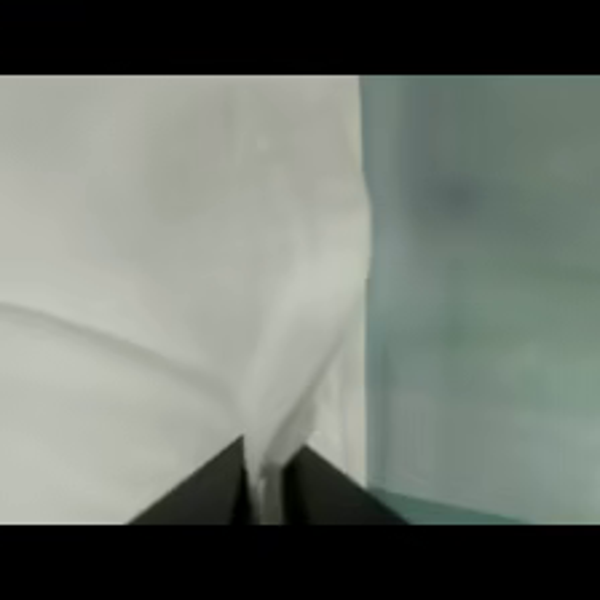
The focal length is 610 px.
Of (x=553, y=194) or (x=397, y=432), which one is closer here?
(x=553, y=194)

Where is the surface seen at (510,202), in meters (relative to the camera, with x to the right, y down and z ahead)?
(0.060, -0.032, 0.148)

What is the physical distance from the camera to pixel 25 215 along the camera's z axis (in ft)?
0.68

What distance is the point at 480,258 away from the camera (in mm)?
158

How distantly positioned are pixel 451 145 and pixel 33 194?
0.432ft

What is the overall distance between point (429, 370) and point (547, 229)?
2.10 inches

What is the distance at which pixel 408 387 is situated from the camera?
18.8 centimetres

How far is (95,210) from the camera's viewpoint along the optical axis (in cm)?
19.4

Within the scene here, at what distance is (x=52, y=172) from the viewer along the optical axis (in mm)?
194

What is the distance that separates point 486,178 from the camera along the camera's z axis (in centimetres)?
14.7

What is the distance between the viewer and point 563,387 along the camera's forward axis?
0.17 meters

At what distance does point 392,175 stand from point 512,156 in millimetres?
28

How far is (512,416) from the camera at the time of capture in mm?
179

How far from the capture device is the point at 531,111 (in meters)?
0.14

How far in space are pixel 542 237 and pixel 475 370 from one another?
0.04m

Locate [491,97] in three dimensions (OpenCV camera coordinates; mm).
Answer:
(52, -53, 138)

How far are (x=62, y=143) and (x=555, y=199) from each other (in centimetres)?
13.8

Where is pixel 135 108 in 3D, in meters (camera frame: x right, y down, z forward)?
(-0.035, -0.063, 0.172)

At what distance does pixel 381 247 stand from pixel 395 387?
0.154ft
